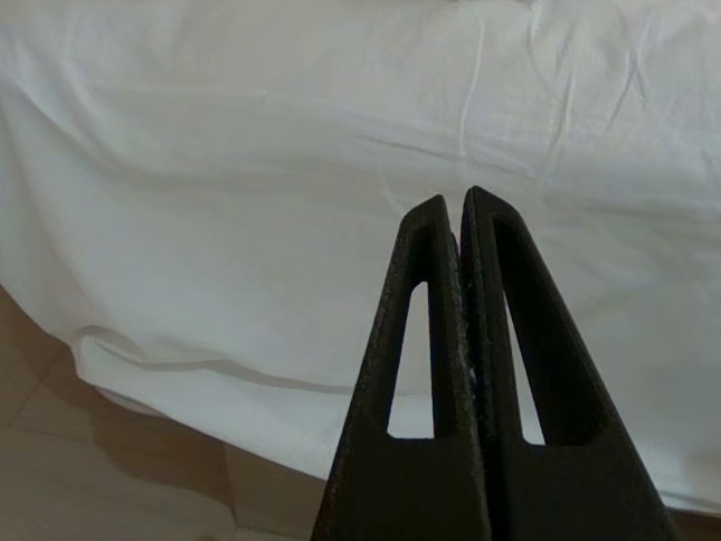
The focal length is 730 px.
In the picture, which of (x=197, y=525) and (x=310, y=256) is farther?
(x=197, y=525)

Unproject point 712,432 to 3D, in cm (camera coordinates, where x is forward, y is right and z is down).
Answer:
(45.6, 22.4, 10.3)

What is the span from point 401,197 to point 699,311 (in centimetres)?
18.3

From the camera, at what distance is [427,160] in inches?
15.62

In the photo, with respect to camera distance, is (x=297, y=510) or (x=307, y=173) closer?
(x=307, y=173)

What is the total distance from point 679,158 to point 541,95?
79 mm

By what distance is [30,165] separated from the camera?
45.2 cm

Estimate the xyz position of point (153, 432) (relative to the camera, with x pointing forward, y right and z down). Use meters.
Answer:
(0.865, -0.241, 0.188)

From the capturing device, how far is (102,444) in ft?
2.79

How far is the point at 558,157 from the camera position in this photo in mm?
382

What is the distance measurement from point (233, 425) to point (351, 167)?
20.9cm

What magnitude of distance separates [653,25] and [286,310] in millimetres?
282

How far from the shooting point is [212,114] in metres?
0.42

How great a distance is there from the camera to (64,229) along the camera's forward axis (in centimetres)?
46.6

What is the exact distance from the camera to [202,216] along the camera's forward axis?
1.472 ft

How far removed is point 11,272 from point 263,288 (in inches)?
7.97

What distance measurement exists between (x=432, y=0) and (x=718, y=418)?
31.4cm

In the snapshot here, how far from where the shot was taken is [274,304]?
0.47 m

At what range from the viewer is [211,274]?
0.47 metres

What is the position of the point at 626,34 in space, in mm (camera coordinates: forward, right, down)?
(410, 153, -136)

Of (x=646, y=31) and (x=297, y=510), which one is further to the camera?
(x=297, y=510)
